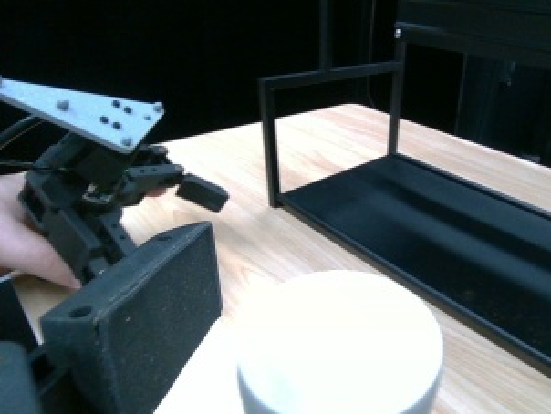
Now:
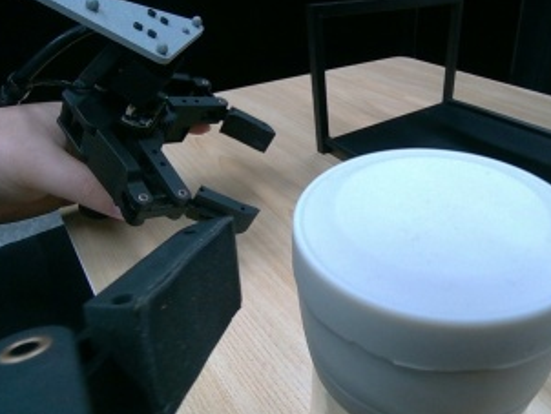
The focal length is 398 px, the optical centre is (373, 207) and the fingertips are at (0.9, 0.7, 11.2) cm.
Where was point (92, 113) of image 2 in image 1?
[55, 194]
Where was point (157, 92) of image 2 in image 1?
[119, 172]
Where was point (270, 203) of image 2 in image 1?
[225, 259]
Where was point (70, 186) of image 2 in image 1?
[29, 261]
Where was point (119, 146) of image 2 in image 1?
[80, 223]
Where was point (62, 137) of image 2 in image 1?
[21, 211]
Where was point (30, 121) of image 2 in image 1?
out of view
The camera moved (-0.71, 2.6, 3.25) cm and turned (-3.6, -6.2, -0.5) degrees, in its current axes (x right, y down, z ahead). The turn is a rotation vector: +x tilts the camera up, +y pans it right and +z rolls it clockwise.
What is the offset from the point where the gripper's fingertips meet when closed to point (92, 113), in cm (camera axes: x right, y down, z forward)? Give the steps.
Same point in image 1: (55, 194)
Lens distortion: small
Corrected for the turn = (55, 194) rotated by (3.6, 6.2, 0.5) degrees = (119, 168)
Disparity in y = 168 - 113 = 55 px
Pixels from centre = 168 - 207 = -39 px
Depth = (focal length * move down - pixels from centre * move ahead) / disparity = (398 * 2.6 - (-39) * 3.25) / 55 = (1034.8 - (-126.75)) / 55 = 1161.55 / 55 = 21.1 cm
Right of the camera: about -15.1 cm
Down from the camera: about -5.0 cm
From the fingertips = (right, down, depth) - fingertips = (-15.1, -5.0, 21.1) - (0.9, 0.7, 11.2) = (-16.0, -5.7, 9.9) cm
Is that point where the fingertips would close? no
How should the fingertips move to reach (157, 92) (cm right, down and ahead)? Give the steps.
Same point in image 1: (119, 172)
Lens distortion: small
Corrected for the turn = (119, 172) rotated by (3.6, 6.2, 0.5) degrees = (175, 148)
Disparity in y = 148 - 92 = 56 px
Pixels from centre = 148 - 207 = -59 px
Depth = (focal length * move down - pixels from centre * move ahead) / disparity = (398 * 2.6 - (-59) * 3.25) / 56 = (1034.8 - (-191.75)) / 56 = 1226.55 / 56 = 21.9 cm
Right of the camera = (x - centre x) * depth / focal length = (157 - 373) * 21.9 / 398 = -11.9 cm
Down from the camera = (y - centre y) * depth / focal length = (92 - 207) * 21.9 / 398 = -6.3 cm
From the fingertips = (right, down, depth) - fingertips = (-11.9, -6.3, 21.9) - (0.9, 0.7, 11.2) = (-12.8, -7.0, 10.7) cm
Is that point where the fingertips would close? no
